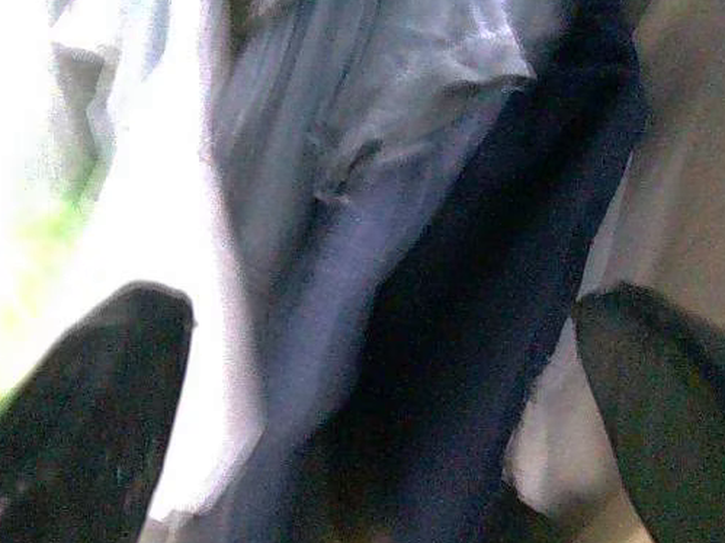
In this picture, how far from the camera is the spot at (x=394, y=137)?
24.0 centimeters, roughly.

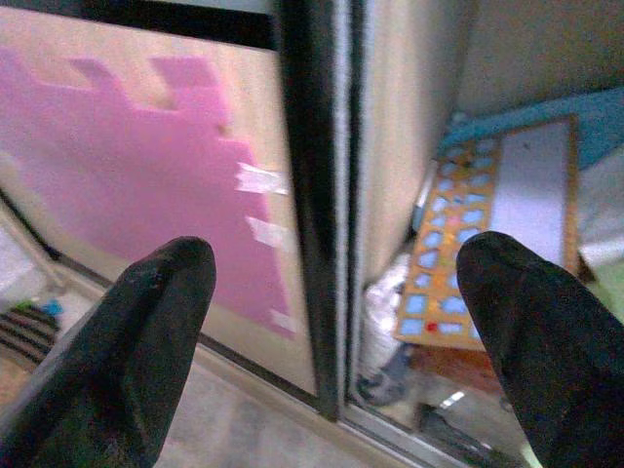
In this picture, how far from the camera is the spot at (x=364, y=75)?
27.8 centimeters, roughly.

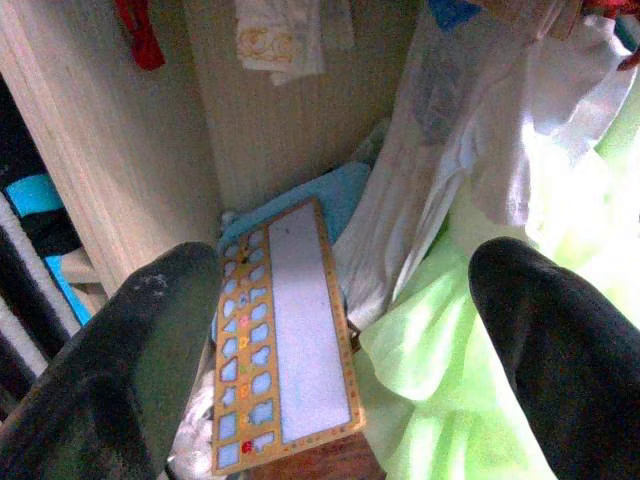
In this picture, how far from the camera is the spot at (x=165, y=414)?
7.1 centimeters, roughly.

